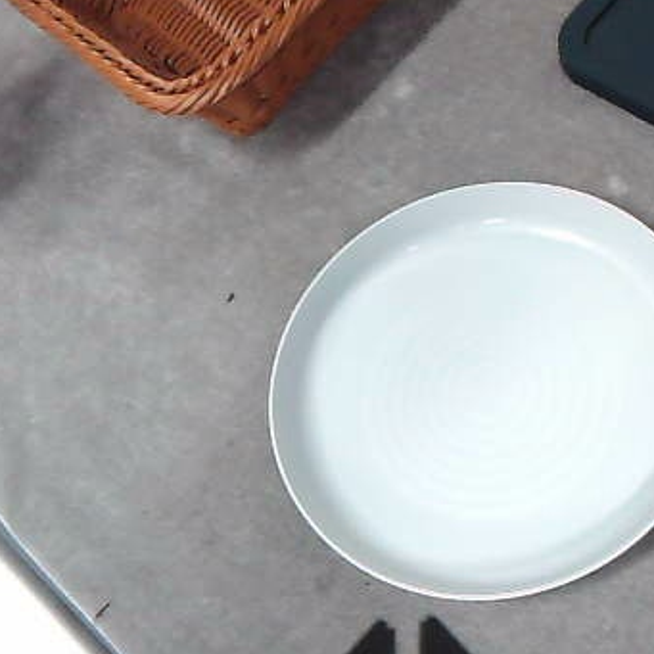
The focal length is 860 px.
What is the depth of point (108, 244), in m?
0.46
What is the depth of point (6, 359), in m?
0.45
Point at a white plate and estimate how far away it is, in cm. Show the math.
Pixel: (495, 371)
Edges: (336, 548), (652, 232)
Apparent size = √((652 - 336)² + (548 - 232)²) = 447 px
Physical size ≈ 18.4 cm
Distance from the camera = focal length × physical size / apparent size = 860 × 18.4 / 447 = 35.4 cm
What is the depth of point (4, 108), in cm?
51.4
